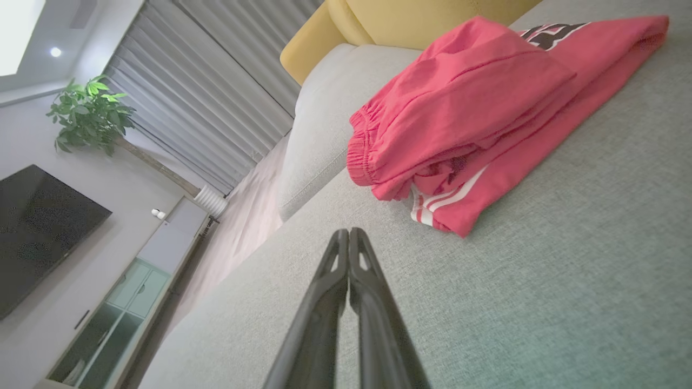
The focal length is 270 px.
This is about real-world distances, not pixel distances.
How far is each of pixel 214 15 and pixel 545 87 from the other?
403.1 cm

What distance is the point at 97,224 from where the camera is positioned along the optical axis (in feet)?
7.694

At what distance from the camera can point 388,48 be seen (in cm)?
87.7

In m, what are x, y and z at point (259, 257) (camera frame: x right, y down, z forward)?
(-0.142, 0.068, 0.436)

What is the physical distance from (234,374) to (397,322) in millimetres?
281

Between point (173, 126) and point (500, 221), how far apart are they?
441.3 cm

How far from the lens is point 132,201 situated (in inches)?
113.65

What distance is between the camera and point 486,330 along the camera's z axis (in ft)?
0.465

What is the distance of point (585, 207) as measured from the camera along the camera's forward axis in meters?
0.141

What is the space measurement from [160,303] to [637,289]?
2.651 meters

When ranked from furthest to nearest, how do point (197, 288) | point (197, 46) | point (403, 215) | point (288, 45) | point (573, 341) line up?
point (197, 46), point (288, 45), point (197, 288), point (403, 215), point (573, 341)

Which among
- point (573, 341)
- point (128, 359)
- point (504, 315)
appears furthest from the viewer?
point (128, 359)

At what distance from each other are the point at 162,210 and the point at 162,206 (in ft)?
0.226

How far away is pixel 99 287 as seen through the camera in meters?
2.149

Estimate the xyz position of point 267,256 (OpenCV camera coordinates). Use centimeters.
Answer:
(-12.0, 6.3, 40.7)

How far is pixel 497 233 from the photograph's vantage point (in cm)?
16.7

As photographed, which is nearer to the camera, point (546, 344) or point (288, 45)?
point (546, 344)

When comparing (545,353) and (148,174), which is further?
(148,174)

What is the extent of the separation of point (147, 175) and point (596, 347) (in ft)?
13.418

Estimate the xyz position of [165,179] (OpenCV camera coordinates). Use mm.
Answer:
(-2363, -474, 3438)

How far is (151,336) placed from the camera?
226.1cm

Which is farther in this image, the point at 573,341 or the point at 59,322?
the point at 59,322

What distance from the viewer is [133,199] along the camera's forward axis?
9.532 ft
